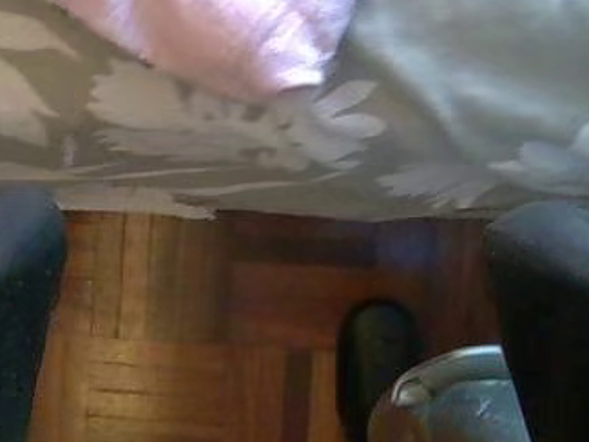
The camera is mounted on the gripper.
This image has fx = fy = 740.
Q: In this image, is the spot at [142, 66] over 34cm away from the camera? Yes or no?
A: No.
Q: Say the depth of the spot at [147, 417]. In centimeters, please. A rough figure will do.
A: 67cm.
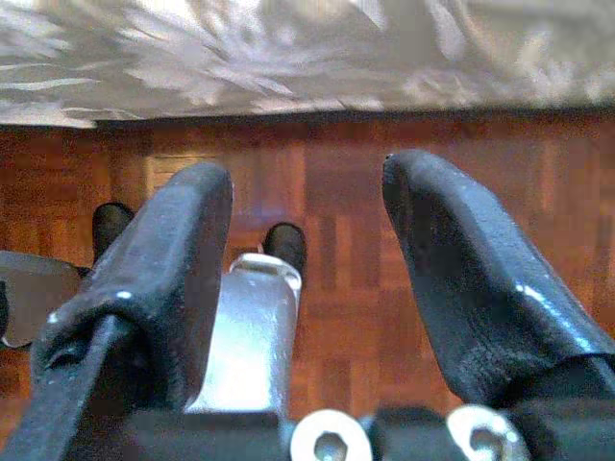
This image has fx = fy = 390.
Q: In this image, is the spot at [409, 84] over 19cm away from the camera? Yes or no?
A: Yes.
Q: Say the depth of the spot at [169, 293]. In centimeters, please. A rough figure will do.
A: 6cm.
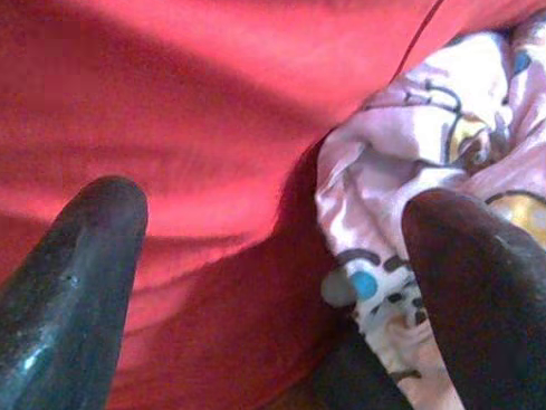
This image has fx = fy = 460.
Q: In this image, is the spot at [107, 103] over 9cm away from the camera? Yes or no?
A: Yes.
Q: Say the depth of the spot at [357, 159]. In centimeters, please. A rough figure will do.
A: 39cm.
